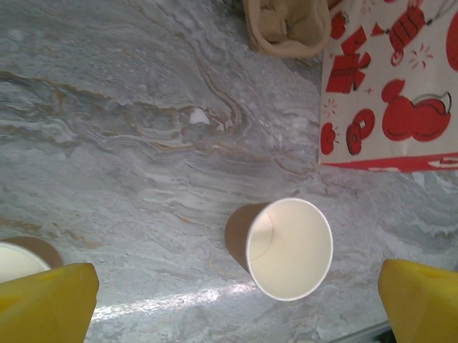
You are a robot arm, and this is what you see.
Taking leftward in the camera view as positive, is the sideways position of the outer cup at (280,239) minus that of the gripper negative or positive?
negative
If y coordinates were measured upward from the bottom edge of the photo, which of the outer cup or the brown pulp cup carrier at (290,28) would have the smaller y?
the outer cup
